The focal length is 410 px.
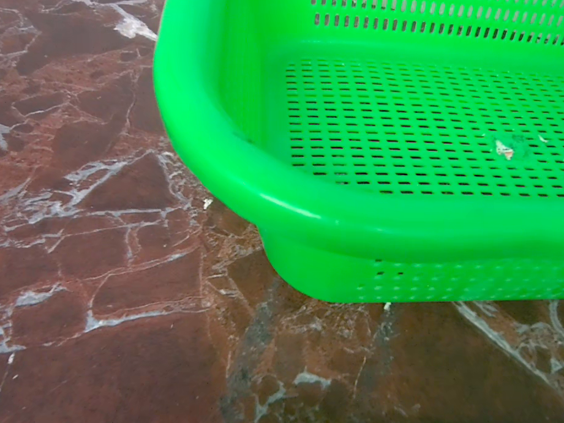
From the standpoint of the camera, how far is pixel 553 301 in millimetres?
195

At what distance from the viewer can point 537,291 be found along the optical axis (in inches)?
6.57

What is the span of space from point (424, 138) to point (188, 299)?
165 millimetres

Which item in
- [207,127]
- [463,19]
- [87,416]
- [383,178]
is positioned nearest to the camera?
[207,127]

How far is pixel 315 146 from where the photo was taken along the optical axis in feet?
0.79

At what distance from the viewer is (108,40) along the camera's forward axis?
0.30 metres

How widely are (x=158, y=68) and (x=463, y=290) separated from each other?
13.5 centimetres

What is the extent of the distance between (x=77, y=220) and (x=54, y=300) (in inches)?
1.58

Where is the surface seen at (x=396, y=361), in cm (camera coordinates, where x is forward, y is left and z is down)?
(17.2, -4.9, 6.0)

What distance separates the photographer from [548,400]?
0.542 ft

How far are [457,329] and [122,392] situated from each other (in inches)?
5.64

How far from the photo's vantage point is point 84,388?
16.0 cm

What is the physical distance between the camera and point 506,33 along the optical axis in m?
0.30

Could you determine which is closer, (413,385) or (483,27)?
(413,385)

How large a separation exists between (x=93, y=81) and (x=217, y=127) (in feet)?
0.66

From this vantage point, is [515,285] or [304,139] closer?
[515,285]

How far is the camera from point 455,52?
0.31 metres

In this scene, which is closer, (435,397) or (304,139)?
(435,397)

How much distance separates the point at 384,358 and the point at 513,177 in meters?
0.14

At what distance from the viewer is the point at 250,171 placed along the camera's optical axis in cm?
9.9

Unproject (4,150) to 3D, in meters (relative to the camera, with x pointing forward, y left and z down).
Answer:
(0.230, 0.145, -0.030)

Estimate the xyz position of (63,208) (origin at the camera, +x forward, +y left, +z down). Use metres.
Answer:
(0.210, 0.105, -0.001)

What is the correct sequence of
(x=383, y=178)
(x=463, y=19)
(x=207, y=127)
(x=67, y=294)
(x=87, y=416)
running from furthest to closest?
(x=463, y=19) > (x=383, y=178) > (x=67, y=294) > (x=87, y=416) > (x=207, y=127)
